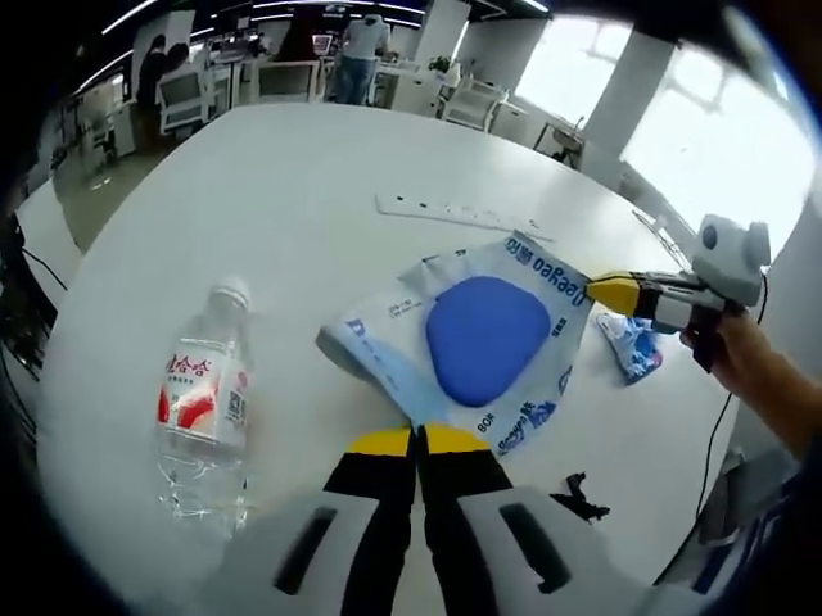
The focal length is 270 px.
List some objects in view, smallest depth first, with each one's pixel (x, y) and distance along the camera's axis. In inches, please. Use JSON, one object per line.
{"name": "blue rounded object", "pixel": [483, 333], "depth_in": 6.2}
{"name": "blue snack wrapper", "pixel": [632, 339], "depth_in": 10.0}
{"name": "white power strip", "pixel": [393, 204], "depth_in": 13.1}
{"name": "white office chair", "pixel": [473, 104], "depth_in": 84.8}
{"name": "white office chair", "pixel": [420, 96], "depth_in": 88.1}
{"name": "white office chair", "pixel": [515, 125], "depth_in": 99.3}

